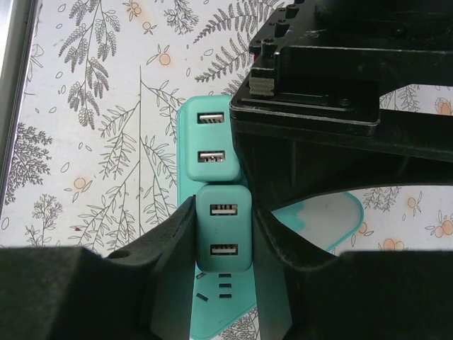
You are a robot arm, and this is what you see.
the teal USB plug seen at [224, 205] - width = 1.9 centimeters
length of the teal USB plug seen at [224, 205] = 4.0 centimeters
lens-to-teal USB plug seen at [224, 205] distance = 12.8 centimeters
